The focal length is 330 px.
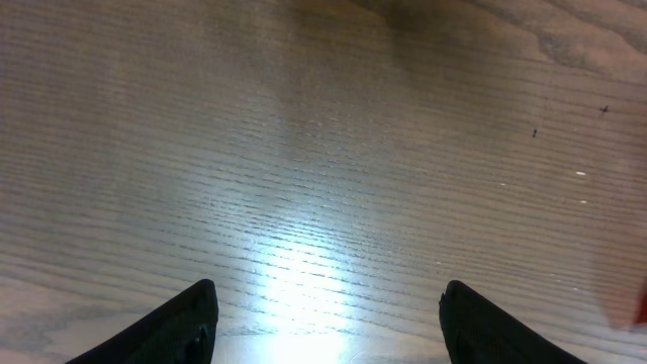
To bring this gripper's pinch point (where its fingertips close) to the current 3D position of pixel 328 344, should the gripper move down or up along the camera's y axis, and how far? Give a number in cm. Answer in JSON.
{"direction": "down", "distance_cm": 7.1}

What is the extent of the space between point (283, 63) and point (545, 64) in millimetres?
135

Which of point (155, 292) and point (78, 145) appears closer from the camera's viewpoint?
point (78, 145)

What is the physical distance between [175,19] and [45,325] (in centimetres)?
20.0

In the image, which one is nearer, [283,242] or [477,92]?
[477,92]

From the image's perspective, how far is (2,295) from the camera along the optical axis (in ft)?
0.641

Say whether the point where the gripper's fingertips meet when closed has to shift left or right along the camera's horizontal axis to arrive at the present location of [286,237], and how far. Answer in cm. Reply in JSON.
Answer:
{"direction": "left", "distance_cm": 2.2}

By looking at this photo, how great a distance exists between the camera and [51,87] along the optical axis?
164mm

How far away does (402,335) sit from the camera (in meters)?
0.212

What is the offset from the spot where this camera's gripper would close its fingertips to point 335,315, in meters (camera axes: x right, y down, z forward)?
(0.007, 0.050, 0.111)

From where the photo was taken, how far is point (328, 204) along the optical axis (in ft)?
0.609

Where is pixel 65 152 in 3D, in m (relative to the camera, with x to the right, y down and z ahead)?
(-0.139, -0.016, 0.173)

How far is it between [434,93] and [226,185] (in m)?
0.121

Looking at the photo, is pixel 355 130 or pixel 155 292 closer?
pixel 355 130

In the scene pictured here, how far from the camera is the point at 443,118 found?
174mm

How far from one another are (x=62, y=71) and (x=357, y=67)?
14.8 cm

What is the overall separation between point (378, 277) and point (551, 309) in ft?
0.383

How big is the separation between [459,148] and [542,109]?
0.157 feet

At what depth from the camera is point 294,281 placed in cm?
19.9

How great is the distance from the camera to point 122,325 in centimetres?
20.4

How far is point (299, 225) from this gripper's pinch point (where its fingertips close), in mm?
95

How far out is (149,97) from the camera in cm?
16.7

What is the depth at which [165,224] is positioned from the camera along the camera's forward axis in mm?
186

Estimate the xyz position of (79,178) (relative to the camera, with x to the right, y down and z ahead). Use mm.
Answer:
(-135, -2, 177)

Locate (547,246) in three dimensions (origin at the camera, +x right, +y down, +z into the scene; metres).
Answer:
(0.134, 0.039, 0.197)
